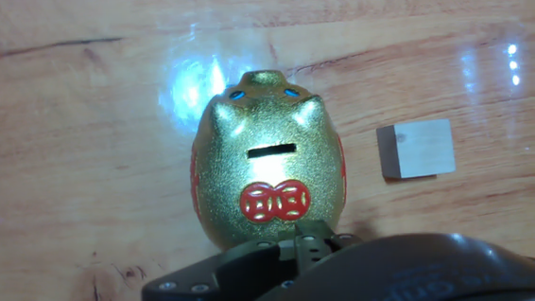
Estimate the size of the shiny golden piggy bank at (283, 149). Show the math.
Actual span: about 12.0 cm
Edge pixels: (191, 170), (339, 138)
Span in the image = sqrt((339 - 191)^2 + (170 - 138)^2) = 151 px
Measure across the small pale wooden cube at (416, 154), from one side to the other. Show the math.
Actual span: about 4.9 cm
Edge pixels: (412, 122), (419, 176)
Span in the image = sqrt((419 - 412)^2 + (176 - 122)^2) = 54 px
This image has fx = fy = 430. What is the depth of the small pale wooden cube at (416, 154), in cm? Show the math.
Depth = focal length * actual span / span in the image = 430 * 4.9 / 54 = 39.0 cm
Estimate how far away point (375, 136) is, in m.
0.43
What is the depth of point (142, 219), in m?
0.42
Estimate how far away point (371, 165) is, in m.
0.43
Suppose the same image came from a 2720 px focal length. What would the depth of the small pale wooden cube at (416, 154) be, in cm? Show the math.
Depth = focal length * actual span / span in the image = 2720 * 4.9 / 54 = 246.8 cm
